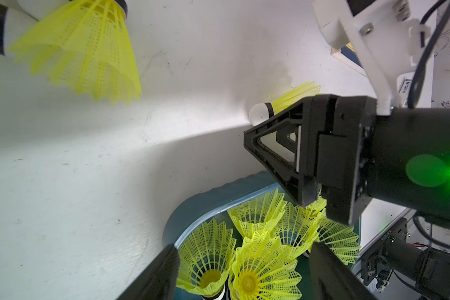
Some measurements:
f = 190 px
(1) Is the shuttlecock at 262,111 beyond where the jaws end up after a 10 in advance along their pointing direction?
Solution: no
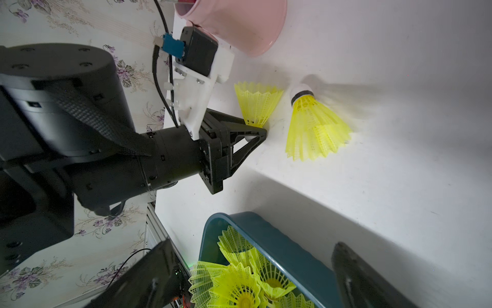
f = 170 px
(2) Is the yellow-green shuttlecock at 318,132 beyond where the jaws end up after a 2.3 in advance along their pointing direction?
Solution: yes
